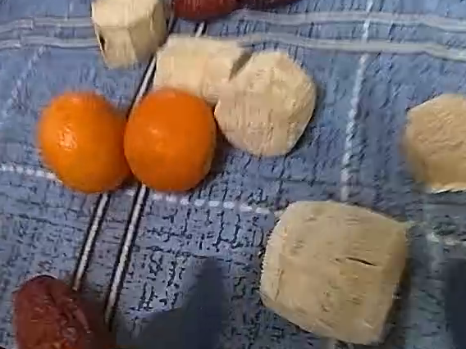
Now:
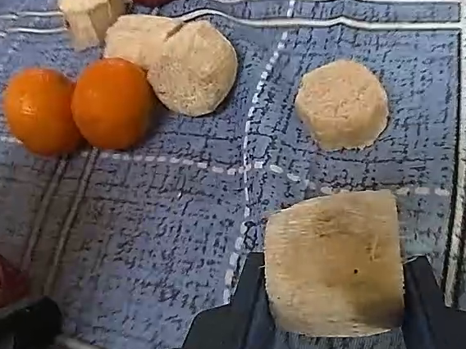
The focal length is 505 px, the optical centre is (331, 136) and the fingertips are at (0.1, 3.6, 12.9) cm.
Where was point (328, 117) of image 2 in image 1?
[444, 159]
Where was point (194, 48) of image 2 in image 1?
[274, 84]
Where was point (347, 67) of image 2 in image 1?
[455, 103]
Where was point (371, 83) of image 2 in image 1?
out of view
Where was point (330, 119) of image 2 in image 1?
[446, 161]
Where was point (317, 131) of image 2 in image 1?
[428, 175]
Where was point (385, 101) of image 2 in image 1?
out of view
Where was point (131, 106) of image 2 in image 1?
[199, 145]
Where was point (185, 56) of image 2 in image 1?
[265, 93]
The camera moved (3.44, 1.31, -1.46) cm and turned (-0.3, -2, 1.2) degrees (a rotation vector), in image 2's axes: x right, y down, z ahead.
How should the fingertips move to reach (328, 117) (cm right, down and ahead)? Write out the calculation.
Match in image 1: (444, 159)
Lens distortion: small
Corrected for the turn = (444, 159) rotated by (0.3, 2, -1.2) degrees = (463, 154)
Shift in x = 463 - 328 = 135 px
Pixels from centre = 463 - 331 = 132 px
Depth = (focal length × move right - pixels from centre × move ahead) / shift = (505 × 3.44 - 132 × (-1.46)) / 135 = (1737.2 - (-192.72)) / 135 = 1929.92 / 135 = 14.3 cm
Right of the camera = (x - centre x) × depth / focal length = (328 - 331) × 14.3 / 505 = -0.1 cm
Down from the camera = (y - centre y) × depth / focal length = (117 - 136) × 14.3 / 505 = -0.5 cm
From the fingertips = (right, down, depth) - fingertips = (-0.1, -0.5, 14.3) - (0.1, 3.6, 12.9) = (-0.2, -4.1, 1.4) cm
Between the fingers? no
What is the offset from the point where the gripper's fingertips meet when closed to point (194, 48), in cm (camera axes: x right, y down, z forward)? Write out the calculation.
Match in image 1: (274, 84)
Lens distortion: small
Corrected for the turn = (274, 84) rotated by (0.3, 2, -1.2) degrees = (291, 83)
Shift in x = 291 - 194 = 97 px
Pixels from centre = 291 - 331 = -40 px
Depth = (focal length × move right - pixels from centre × move ahead) / shift = (505 × 3.44 - (-40) × (-1.46)) / 97 = (1737.2 - 58.4) / 97 = 1678.8 / 97 = 17.3 cm
Right of the camera ≈ -4.9 cm
Down from the camera ≈ -3.1 cm
From the fingertips = (right, down, depth) - fingertips = (-4.9, -3.1, 17.3) - (0.1, 3.6, 12.9) = (-5.0, -6.7, 4.4) cm
Between the fingers? no
